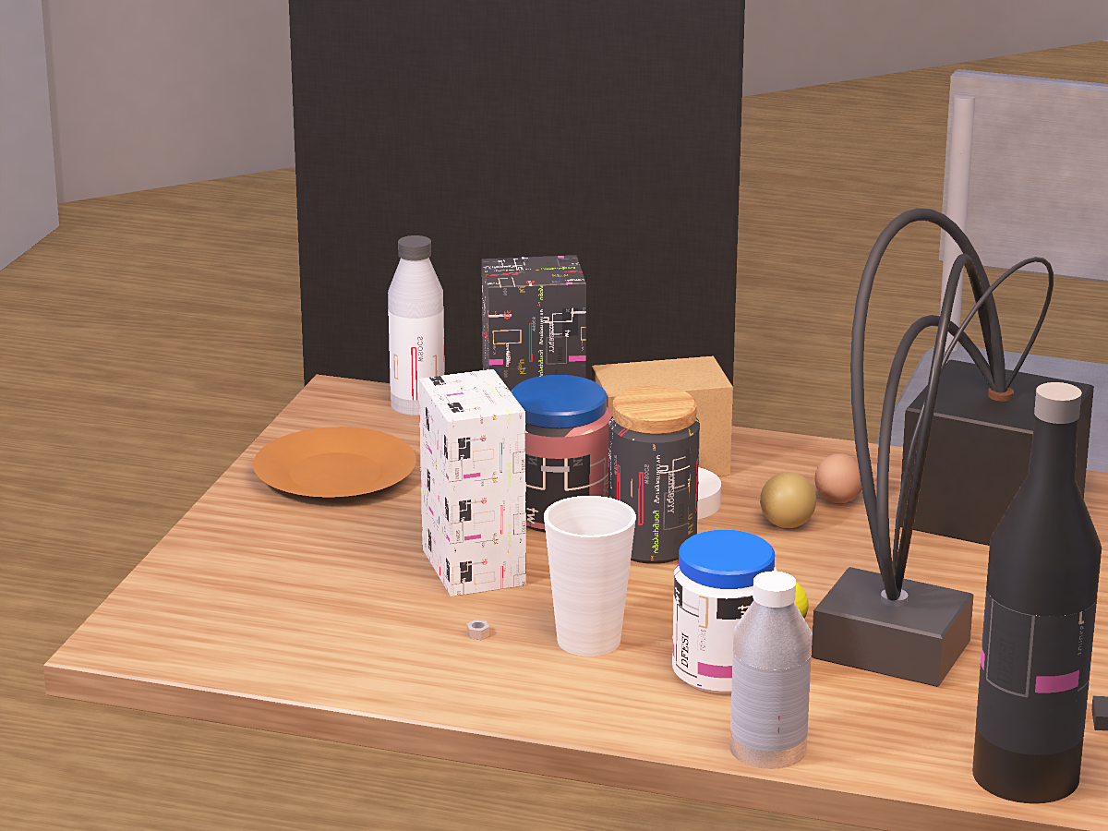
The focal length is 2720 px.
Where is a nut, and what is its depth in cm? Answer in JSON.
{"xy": [477, 630], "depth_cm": 212.1}
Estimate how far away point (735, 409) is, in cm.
464.0
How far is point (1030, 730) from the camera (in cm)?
188.7
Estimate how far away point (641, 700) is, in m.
2.040
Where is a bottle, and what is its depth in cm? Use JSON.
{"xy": [771, 677], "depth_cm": 192.1}
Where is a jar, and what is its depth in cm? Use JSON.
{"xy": [562, 441], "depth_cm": 224.8}
